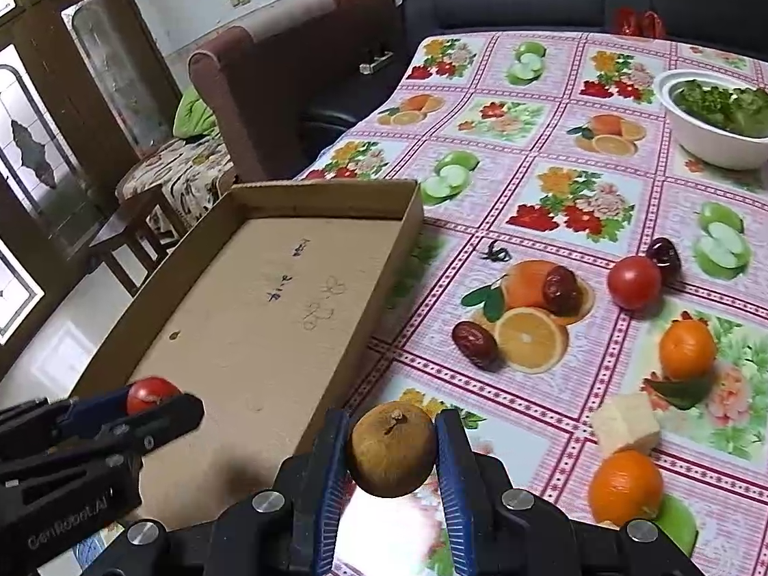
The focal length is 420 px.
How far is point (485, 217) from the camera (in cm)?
32.3
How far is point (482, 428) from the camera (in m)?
0.210
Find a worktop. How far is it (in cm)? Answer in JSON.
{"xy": [583, 163], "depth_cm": 33.3}
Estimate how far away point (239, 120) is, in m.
1.209
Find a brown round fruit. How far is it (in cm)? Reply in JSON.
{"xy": [392, 448], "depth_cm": 10.3}
